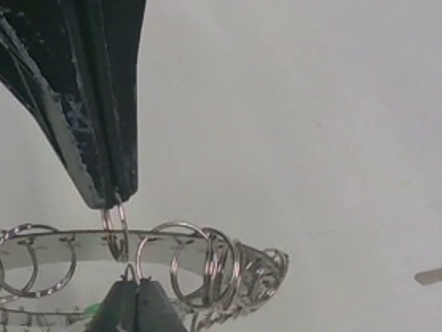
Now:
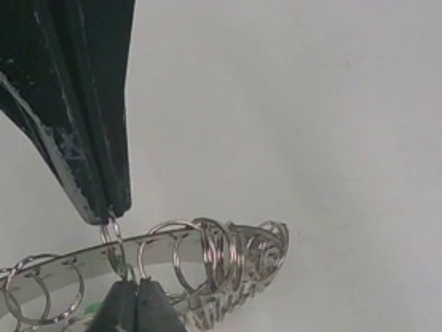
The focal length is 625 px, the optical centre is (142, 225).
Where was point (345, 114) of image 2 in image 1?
[315, 171]
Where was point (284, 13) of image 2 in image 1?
[265, 73]
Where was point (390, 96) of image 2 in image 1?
[355, 158]
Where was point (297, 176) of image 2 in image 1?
[269, 225]
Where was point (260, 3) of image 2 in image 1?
[244, 62]
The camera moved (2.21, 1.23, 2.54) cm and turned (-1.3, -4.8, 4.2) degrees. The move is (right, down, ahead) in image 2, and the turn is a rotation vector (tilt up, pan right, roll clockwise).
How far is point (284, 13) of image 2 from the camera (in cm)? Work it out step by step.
Match in image 1: (265, 73)
Lens distortion: small
With the camera's turn undone = (265, 73) rotated by (1.3, 4.8, -4.2) degrees = (309, 44)
Parallax in y = 44 - 13 = 31 px
Pixels from centre = 44 - 225 = -181 px
Depth = (focal length * move down - pixels from centre * move ahead) / parallax = (625 * 1.23 - (-181) * 2.54) / 31 = (768.75 - (-459.74)) / 31 = 1228.49 / 31 = 39.6 cm
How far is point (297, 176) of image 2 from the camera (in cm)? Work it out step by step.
Match in image 1: (269, 225)
Lens distortion: small
With the camera's turn undone = (269, 225) rotated by (1.3, 4.8, -4.2) degrees = (324, 199)
Parallax in x = 324 - 297 = 27 px
Pixels from centre = 324 - 142 = 182 px
Depth = (focal length * move right - pixels from centre * move ahead) / parallax = (625 * 2.21 - 182 * 2.54) / 27 = (1381.25 - 462.28) / 27 = 918.97 / 27 = 34.0 cm
